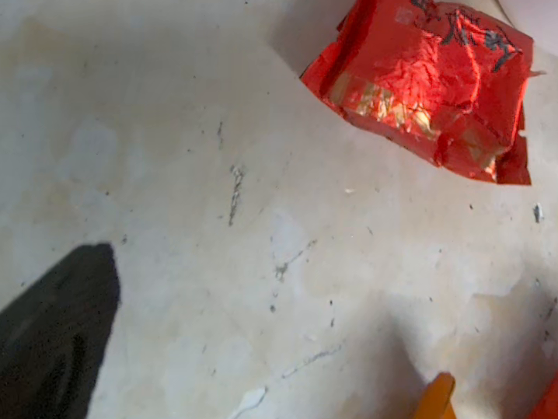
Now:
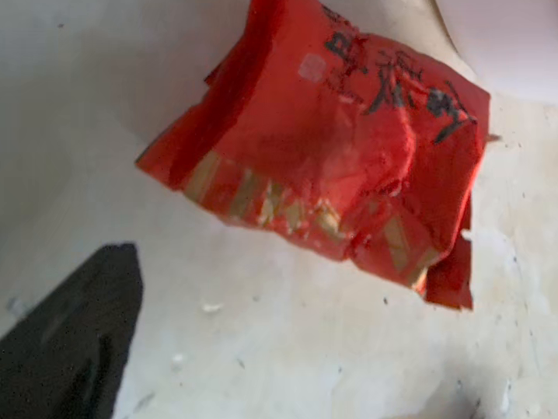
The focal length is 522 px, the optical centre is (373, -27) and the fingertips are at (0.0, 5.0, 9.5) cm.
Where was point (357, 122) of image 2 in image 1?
[436, 49]
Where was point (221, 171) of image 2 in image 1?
[351, 83]
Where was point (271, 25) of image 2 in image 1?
out of view
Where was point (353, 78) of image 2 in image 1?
[432, 23]
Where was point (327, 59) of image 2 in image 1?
[413, 10]
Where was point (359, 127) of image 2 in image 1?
[438, 53]
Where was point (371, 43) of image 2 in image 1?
[442, 5]
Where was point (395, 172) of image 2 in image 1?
[467, 93]
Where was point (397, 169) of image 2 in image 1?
[468, 91]
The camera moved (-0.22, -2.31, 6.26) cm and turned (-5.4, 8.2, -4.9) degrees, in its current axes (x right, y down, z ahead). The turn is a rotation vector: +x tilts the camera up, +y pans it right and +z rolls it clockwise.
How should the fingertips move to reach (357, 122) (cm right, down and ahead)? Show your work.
Match in image 1: (436, 49)
Lens distortion: small
Without the rotation = (436, 49) rotated by (5.4, -8.2, 4.9) degrees = (356, 1)
Parallax in y = 1 - 122 = -121 px
Pixels from centre = 1 - (-27) = 28 px
Depth = (focal length · move down - pixels from centre · move ahead) / parallax = (522 · (-2.31) - 28 · 6.26) / (-121) = (-1205.82 - 175.28) / (-121) = -1381.1 / (-121) = 11.4 cm
Right of the camera ≈ -0.4 cm
Down from the camera ≈ 3.0 cm
From the fingertips = (right, down, depth) - fingertips = (-0.4, 3.0, 11.4) - (0.0, 5.0, 9.5) = (-0.4, -2.0, 1.9) cm
Between the fingers? no
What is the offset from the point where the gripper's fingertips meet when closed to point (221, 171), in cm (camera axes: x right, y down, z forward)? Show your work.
Match in image 1: (351, 83)
Lens distortion: small
Without the rotation = (351, 83) rotated by (5.4, -8.2, 4.9) degrees = (269, 28)
Parallax in y = 28 - 171 = -143 px
Pixels from centre = 28 - (-27) = 55 px
Depth = (focal length · move down - pixels from centre · move ahead) / parallax = (522 · (-2.31) - 55 · 6.26) / (-143) = (-1205.82 - 344.3) / (-143) = -1550.12 / (-143) = 10.8 cm
Right of the camera ≈ -3.1 cm
Down from the camera ≈ 3.8 cm
From the fingertips = (right, down, depth) - fingertips = (-3.1, 3.8, 10.8) - (0.0, 5.0, 9.5) = (-3.1, -1.2, 1.3) cm
Between the fingers? no
